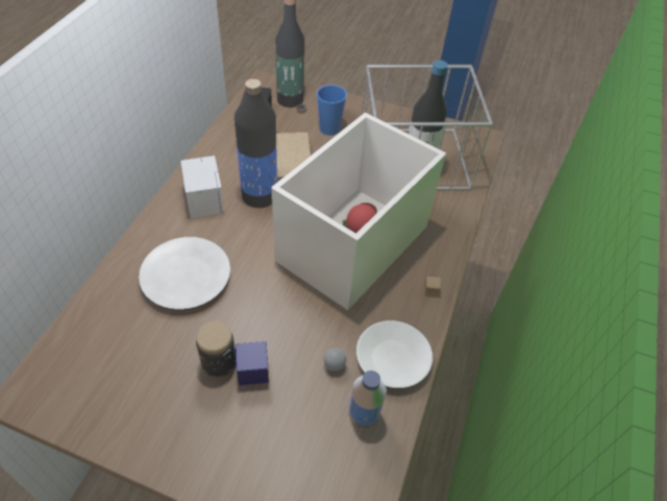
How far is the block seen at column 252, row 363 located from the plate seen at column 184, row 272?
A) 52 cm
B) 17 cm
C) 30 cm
C) 30 cm

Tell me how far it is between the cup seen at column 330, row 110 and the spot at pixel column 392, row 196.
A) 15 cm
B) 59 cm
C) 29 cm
C) 29 cm

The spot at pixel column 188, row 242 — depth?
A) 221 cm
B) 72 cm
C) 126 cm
C) 126 cm

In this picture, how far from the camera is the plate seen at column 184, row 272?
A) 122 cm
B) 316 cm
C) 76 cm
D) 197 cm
A) 122 cm

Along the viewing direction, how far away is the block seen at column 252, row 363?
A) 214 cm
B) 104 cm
B) 104 cm

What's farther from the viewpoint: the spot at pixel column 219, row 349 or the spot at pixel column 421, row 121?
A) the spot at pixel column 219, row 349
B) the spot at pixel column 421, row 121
B) the spot at pixel column 421, row 121

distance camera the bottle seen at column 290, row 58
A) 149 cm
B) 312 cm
A) 149 cm

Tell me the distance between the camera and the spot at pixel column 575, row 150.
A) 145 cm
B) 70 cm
A) 145 cm

